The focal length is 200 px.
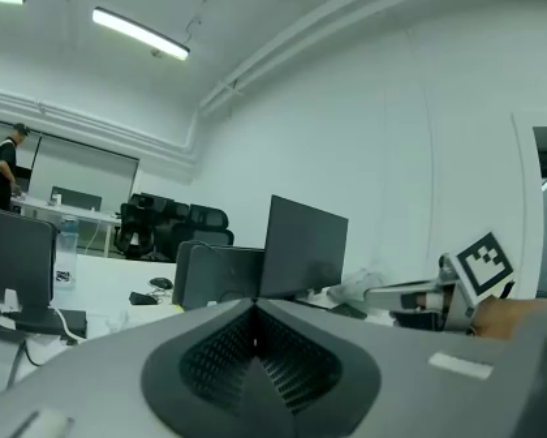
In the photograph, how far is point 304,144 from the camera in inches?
67.13

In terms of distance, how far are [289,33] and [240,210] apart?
1904mm

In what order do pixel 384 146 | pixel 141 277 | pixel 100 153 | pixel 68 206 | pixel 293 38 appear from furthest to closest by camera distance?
1. pixel 100 153
2. pixel 68 206
3. pixel 293 38
4. pixel 384 146
5. pixel 141 277

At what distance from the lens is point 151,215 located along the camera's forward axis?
2332 mm

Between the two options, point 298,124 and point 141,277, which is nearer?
point 141,277

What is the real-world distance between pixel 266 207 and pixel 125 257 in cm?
201.5

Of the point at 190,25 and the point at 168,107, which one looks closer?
the point at 190,25

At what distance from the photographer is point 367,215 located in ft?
3.994

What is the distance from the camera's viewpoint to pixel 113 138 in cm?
235.6

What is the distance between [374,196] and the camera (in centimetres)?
120.3

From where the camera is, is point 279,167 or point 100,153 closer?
point 279,167

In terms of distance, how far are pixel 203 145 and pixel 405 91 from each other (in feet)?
10.766

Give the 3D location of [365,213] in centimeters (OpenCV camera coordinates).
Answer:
(59.7, -3.2, 123.2)

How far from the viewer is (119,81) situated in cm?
206.9

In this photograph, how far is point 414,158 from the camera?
3.393 feet

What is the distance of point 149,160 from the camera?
2.966m

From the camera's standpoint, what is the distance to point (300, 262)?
0.778 meters

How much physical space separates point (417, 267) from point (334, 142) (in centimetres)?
106.3

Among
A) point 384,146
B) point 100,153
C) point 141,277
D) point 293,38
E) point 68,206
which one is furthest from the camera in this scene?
point 100,153

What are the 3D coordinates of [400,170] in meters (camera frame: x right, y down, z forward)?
(0.790, -0.287, 1.096)

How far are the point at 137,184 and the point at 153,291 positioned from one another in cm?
299.3

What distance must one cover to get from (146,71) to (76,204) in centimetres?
245.2

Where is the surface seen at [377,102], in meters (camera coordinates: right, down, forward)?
(0.786, -0.840, 1.235)
